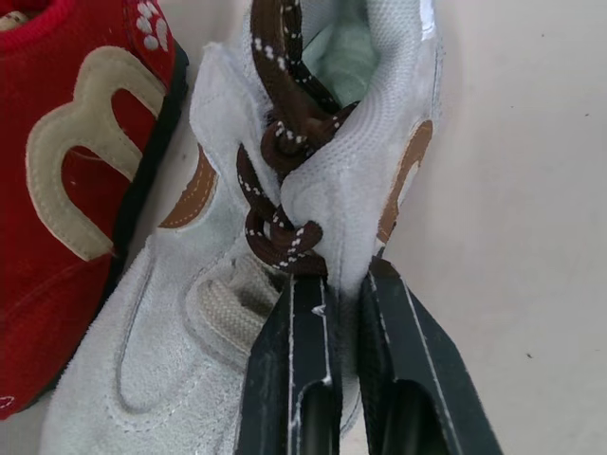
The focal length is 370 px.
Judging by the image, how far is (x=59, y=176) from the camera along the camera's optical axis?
0.362ft

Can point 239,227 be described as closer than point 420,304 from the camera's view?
No

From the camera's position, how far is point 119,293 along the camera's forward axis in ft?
0.345

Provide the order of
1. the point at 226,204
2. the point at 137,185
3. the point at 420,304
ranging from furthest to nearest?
the point at 137,185 → the point at 226,204 → the point at 420,304

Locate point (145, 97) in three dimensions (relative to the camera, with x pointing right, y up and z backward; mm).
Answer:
(-56, 47, -133)

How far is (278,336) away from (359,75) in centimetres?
6.9

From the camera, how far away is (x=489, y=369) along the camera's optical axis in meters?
0.105

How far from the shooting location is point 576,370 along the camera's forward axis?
0.334 feet

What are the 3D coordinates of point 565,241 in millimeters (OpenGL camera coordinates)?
(77, -4, -107)

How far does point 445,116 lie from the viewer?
0.117m

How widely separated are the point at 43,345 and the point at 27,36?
92 mm

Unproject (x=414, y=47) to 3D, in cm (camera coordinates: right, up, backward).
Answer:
(2.3, 3.8, -7.7)

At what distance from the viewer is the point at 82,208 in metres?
0.121

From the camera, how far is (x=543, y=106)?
114 millimetres

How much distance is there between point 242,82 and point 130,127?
72 millimetres

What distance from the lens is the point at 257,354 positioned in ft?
0.214

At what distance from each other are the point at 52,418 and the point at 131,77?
10.5 centimetres

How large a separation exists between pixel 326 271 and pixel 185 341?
1.57 inches

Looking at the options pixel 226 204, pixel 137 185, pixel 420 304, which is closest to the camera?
pixel 420 304

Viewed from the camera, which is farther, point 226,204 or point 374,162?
point 226,204

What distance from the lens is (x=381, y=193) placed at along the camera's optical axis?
0.076 m

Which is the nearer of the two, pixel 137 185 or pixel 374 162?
pixel 374 162

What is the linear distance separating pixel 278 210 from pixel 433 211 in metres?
0.055
